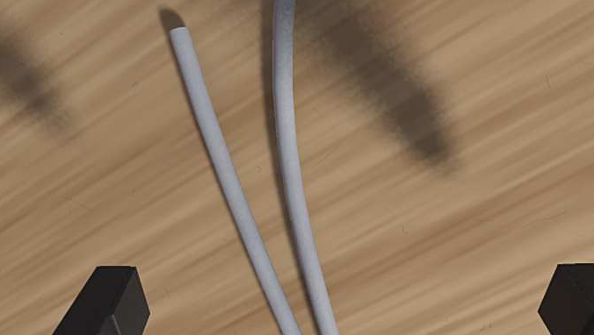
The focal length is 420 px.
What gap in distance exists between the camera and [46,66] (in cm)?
15.1

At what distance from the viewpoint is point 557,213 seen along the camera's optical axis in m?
0.139

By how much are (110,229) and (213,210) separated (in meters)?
0.041

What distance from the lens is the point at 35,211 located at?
0.161 m

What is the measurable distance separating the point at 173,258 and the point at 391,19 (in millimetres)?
114

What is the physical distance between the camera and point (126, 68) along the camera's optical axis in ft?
0.485

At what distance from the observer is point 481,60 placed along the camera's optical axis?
0.134 m

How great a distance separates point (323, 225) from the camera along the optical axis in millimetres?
148

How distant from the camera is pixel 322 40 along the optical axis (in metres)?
0.139

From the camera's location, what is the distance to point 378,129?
0.141m

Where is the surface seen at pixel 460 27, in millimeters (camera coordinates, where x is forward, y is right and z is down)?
(133, 52, -44)

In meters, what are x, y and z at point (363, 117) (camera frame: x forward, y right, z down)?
(0.141, 0.022, -0.017)

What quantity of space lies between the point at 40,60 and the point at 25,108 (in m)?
0.019

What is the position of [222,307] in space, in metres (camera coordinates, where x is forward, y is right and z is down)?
(0.158, -0.028, 0.053)

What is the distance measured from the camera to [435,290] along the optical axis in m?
0.148

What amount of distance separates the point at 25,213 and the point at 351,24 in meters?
0.140
